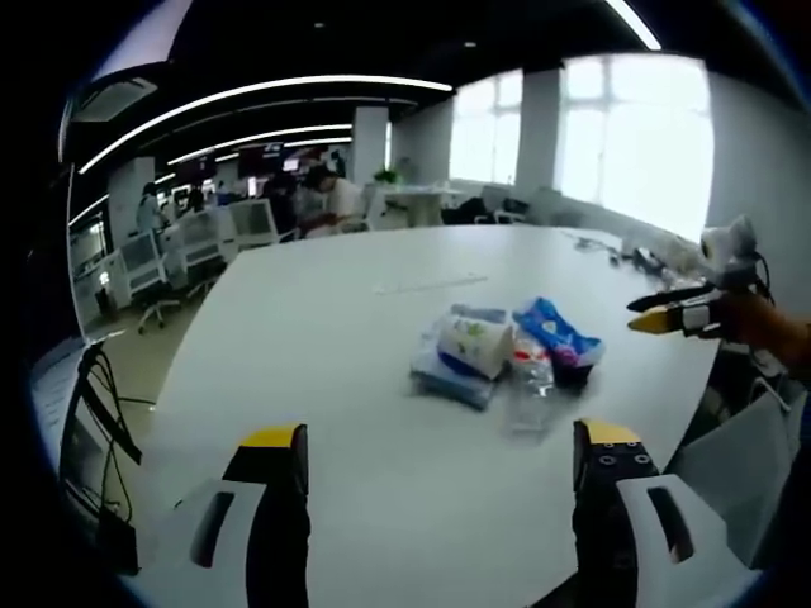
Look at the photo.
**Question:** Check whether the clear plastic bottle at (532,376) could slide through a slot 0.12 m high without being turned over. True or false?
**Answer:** true

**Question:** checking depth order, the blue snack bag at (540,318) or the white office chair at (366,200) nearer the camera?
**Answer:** blue snack bag

